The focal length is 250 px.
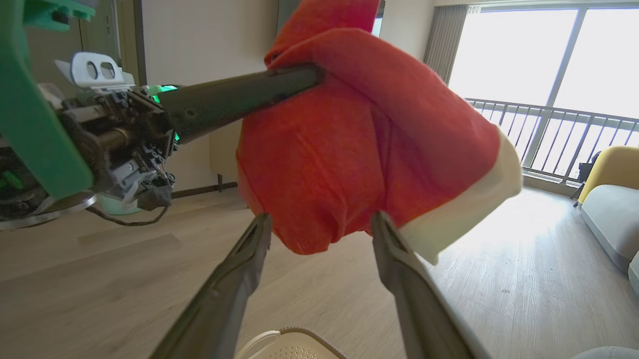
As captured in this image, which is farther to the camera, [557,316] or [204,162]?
[204,162]

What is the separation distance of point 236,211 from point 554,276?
1597mm

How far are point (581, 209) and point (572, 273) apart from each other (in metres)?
1.24

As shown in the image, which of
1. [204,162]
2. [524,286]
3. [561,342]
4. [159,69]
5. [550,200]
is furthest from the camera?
[550,200]

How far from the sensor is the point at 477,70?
3.14 metres

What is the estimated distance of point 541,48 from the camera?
2.70 m

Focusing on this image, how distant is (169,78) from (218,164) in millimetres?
533

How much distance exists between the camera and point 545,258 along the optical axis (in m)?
1.28

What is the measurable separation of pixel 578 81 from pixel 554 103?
0.960ft

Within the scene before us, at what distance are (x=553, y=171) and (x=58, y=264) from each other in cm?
417.8

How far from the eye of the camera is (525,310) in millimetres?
897

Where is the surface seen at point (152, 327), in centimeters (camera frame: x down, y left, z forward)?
(40.3, 45.1, 65.9)

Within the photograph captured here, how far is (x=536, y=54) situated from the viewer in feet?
8.98

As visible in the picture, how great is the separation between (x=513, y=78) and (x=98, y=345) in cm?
405.2

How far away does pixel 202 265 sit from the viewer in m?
0.92

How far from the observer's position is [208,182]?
160.2 cm

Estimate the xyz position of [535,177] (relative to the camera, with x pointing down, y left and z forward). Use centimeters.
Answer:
(-1.4, -247.3, 277.1)

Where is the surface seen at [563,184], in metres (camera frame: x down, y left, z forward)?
(0.062, -2.648, 2.606)

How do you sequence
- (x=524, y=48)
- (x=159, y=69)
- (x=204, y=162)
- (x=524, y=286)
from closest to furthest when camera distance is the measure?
(x=524, y=286), (x=159, y=69), (x=204, y=162), (x=524, y=48)

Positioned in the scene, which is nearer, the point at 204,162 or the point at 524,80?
the point at 204,162

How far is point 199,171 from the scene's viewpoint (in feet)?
5.07

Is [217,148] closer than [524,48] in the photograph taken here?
Yes

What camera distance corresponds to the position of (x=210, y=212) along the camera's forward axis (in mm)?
1309
